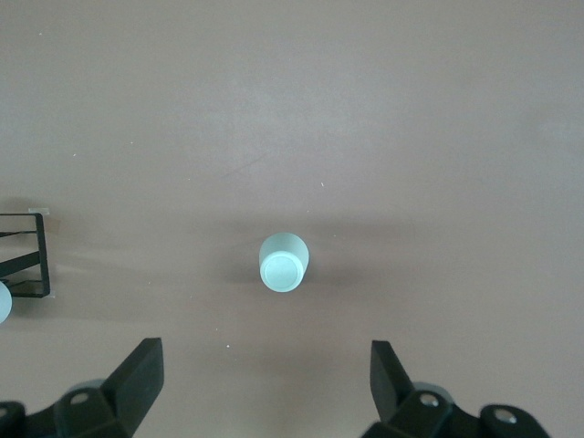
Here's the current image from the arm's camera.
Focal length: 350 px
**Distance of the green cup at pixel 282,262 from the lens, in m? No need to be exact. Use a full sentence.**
Seen from the camera, the green cup at pixel 282,262 lies at a depth of 0.46 m.

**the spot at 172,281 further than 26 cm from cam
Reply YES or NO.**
YES.

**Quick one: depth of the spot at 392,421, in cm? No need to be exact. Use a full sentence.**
From the viewpoint of this photo, the spot at 392,421 is 10 cm away.

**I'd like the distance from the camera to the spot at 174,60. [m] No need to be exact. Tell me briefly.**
The spot at 174,60 sits 0.50 m from the camera.

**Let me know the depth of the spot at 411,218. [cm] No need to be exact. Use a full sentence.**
Measured from the camera, the spot at 411,218 is 53 cm away.

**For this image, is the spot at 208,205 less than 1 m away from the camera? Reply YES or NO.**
YES.

